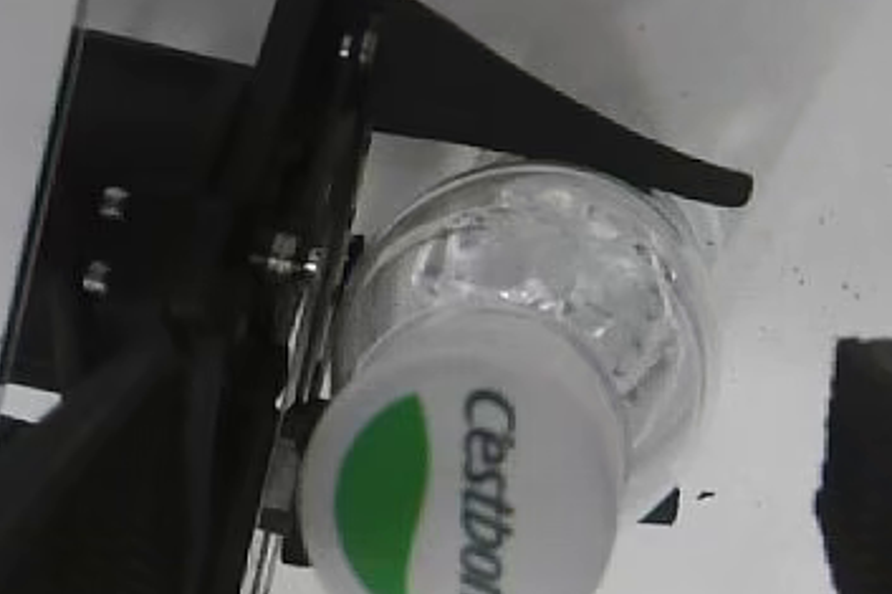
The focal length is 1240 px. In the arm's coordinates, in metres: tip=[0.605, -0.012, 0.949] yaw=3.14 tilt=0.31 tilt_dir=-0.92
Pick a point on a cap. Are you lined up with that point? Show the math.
Cap: at (461, 506)
Spot straight below the gripper: (509, 439)
Gap right in the image ≈ -0.003 m
Gap up in the image ≈ -0.003 m
Image right, in the arm's axes = (cos(yaw), sin(yaw)) = (cos(3.14), sin(3.14)) = (-1.000, 0.002)
Image up, in the arm's axes = (-sin(yaw), cos(yaw)) = (-0.002, -1.000)
Move = gap right × image right + gap up × image up = -0.003 × (-1.000, 0.002) + (-0.003) × (-0.002, -1.000) = (0.003, 0.003) m
New position = tip + move = (0.605, -0.012) + (0.003, 0.003) = (0.608, -0.009) m
Length of the move = √(0.003² + 0.003²) = 0.004 m
Lined up (within 0.02 m)? 0.004 < 0.02, so yes
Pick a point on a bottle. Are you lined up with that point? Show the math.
Bottle: at (554, 289)
Spot straight below the gripper: (509, 439)
Gap right in the image ≈ -0.005 m (measured in the arm's xy plane; from this camera angle, the point appears right of the landing spot)
Gap up in the image ≈ -0.004 m
Image right, in the arm's axes = (cos(yaw), sin(yaw)) = (cos(3.14), sin(3.14)) = (-1.000, 0.002)
Image up, in the arm's axes = (-sin(yaw), cos(yaw)) = (-0.002, -1.000)
Move = gap right × image right + gap up × image up = -0.005 × (-1.000, 0.002) + (-0.004) × (-0.002, -1.000) = (0.005, 0.004) m
New position = tip + move = (0.605, -0.012) + (0.005, 0.004) = (0.610, -0.008) m
Length of the move = √(0.005² + 0.004²) = 0.006 m
Lined up (within 0.02 m)? 0.006 < 0.02, so yes
